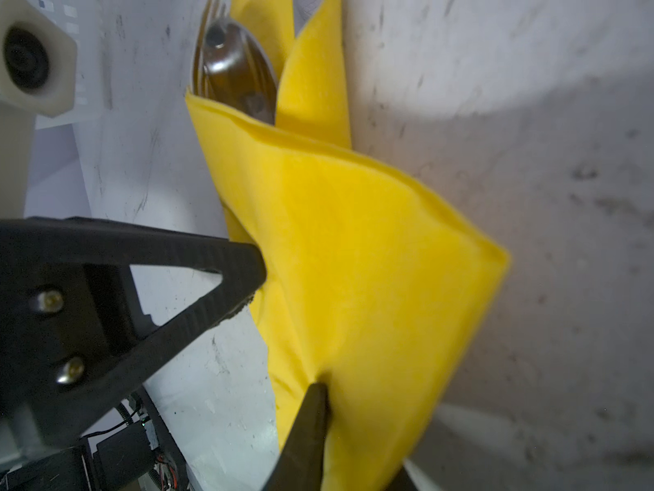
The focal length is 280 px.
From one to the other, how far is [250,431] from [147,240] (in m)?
0.136

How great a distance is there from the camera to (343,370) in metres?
0.080

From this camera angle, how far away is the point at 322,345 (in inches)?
3.37

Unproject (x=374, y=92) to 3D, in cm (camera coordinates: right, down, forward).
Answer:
(1.2, -3.6, 6.7)

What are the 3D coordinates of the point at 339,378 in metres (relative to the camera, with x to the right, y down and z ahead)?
(0.004, 0.036, 0.082)

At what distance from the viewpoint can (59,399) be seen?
0.084 metres

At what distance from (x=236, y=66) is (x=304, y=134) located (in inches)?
1.53

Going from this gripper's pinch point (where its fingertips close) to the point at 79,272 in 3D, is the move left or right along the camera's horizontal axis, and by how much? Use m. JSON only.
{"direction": "left", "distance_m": 0.084}

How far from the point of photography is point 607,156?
44 mm

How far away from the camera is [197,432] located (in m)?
0.263

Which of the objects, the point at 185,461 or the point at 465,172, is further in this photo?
the point at 185,461

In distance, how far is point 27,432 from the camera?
81 mm

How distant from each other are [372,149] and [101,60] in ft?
0.995

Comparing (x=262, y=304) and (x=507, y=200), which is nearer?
(x=507, y=200)

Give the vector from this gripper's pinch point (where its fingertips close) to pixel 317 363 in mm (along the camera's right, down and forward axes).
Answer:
(-5, -13, -6)

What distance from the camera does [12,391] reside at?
3.10 inches

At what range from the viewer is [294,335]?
0.105m

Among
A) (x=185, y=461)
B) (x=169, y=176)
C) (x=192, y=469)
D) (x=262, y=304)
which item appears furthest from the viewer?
(x=185, y=461)

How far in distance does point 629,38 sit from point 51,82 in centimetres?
16.3

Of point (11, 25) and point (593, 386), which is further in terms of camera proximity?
point (11, 25)

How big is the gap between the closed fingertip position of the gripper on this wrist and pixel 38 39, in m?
0.157

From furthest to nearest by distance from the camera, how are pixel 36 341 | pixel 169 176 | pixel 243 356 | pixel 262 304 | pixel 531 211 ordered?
pixel 169 176 → pixel 243 356 → pixel 262 304 → pixel 36 341 → pixel 531 211

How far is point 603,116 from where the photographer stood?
0.141ft

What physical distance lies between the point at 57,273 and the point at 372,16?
0.113 m

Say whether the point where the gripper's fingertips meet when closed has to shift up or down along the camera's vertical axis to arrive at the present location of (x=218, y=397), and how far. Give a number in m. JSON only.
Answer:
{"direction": "down", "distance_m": 0.054}

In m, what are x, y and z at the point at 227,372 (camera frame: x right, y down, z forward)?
(-0.064, 0.077, 0.183)
